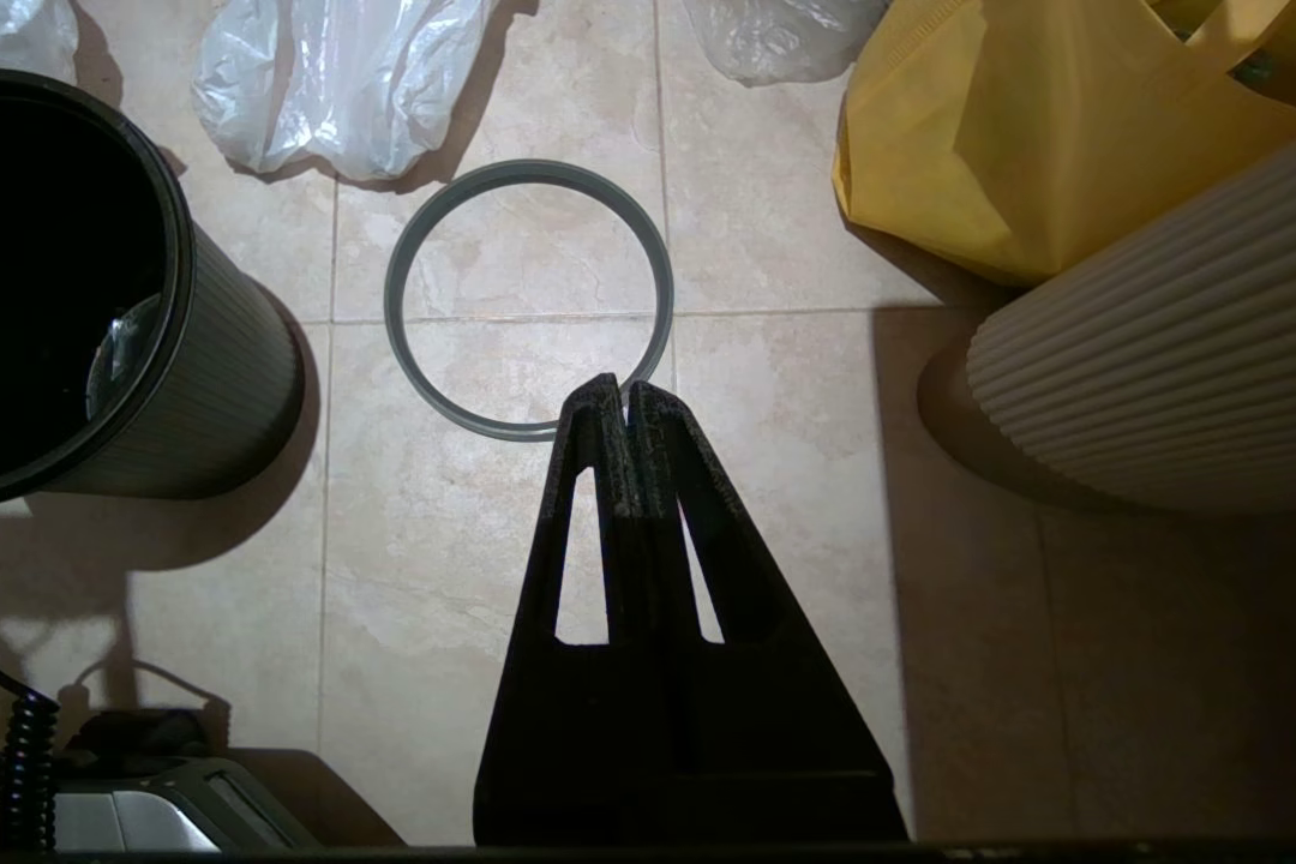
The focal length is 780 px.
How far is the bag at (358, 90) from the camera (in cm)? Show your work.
Real size ≈ 22.4 cm
Edges: (192, 90), (460, 90)
Size in the image = 460 − 192 = 268 px
Distance from the camera = focal length × real size ÷ size in the image = 780 × 22.4 ÷ 268 = 65.2 cm
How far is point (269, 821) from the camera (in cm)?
44.0
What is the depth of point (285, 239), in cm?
71.0
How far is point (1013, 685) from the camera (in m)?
0.632
